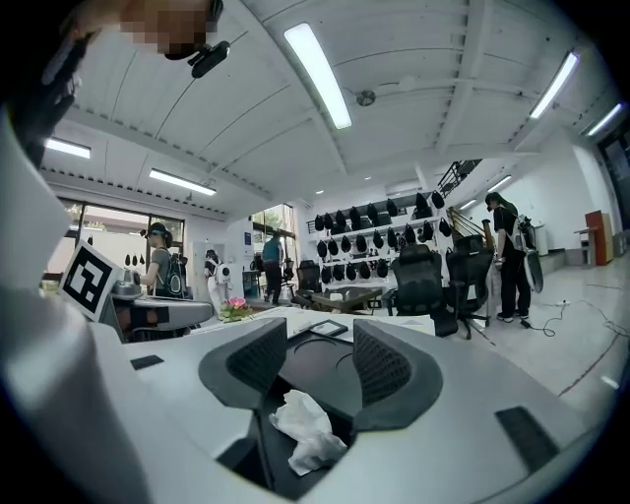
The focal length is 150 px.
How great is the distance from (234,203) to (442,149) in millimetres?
4675

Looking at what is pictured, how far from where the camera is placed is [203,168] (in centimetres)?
189.9

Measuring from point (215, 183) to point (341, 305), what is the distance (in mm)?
3163

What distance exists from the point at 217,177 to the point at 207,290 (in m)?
2.559

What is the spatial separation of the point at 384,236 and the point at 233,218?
3.933 metres

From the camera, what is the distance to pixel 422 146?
81.52 inches

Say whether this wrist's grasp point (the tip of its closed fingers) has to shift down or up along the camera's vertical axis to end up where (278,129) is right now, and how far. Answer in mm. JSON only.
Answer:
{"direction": "up", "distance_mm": 1643}

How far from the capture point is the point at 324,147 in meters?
2.143

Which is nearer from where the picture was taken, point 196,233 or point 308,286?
point 308,286

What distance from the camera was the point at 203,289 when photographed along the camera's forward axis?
9.735ft

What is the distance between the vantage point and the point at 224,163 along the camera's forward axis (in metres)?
2.029

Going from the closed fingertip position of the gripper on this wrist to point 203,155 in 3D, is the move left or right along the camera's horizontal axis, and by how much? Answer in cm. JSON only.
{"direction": "left", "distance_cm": 174.2}

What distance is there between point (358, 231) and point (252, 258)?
12.907 feet

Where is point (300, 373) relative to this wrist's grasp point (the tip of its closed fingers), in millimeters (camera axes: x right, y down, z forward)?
(-16, 136, 79)

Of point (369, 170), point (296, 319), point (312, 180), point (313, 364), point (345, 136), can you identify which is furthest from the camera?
point (312, 180)

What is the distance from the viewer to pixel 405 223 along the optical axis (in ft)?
6.072

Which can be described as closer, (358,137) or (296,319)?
(296,319)

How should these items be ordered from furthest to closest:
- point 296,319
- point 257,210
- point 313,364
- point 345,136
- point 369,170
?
point 257,210 → point 369,170 → point 345,136 → point 296,319 → point 313,364

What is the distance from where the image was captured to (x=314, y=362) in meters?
0.210

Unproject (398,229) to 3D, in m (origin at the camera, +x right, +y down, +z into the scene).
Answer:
(1.168, -0.253, 1.975)

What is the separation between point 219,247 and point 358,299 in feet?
12.256

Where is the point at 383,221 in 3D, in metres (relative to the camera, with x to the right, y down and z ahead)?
(0.999, -0.381, 2.103)

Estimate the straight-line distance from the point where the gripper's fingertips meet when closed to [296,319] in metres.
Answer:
0.570

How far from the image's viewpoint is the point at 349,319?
538 mm

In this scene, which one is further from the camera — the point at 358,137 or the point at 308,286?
the point at 308,286

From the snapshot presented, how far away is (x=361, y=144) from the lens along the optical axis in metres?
2.119

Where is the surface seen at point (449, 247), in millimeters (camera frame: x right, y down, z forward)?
(1783, 1, 1619)
